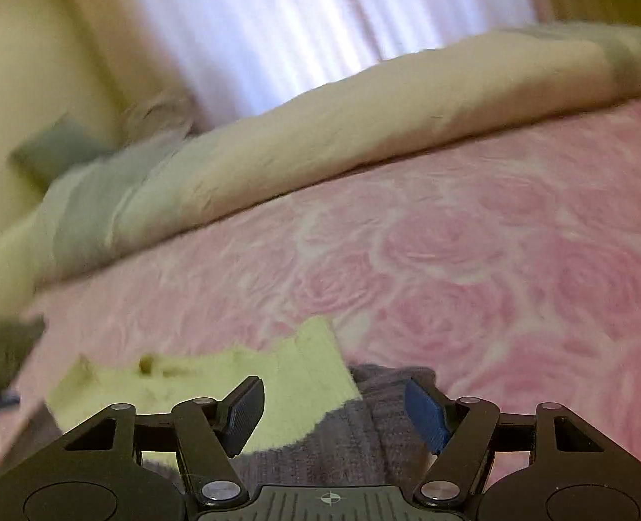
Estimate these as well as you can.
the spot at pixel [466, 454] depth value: 66 mm
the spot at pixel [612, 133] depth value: 408 mm
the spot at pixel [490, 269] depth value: 307 mm
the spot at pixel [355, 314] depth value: 337 mm
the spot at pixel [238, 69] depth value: 1701 mm
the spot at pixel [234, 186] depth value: 697 mm
